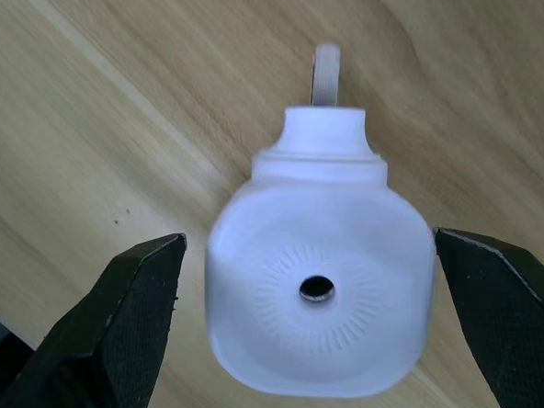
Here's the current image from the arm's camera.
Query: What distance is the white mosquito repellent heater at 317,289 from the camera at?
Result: The white mosquito repellent heater at 317,289 sits about 8.8 centimetres away.
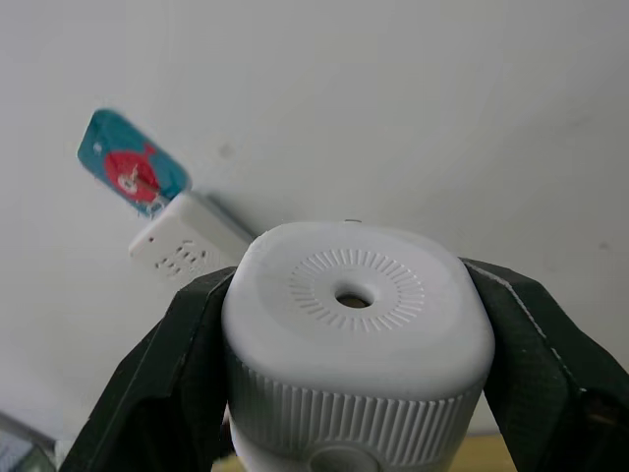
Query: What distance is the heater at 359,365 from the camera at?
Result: The heater at 359,365 sits about 6.7 centimetres away.
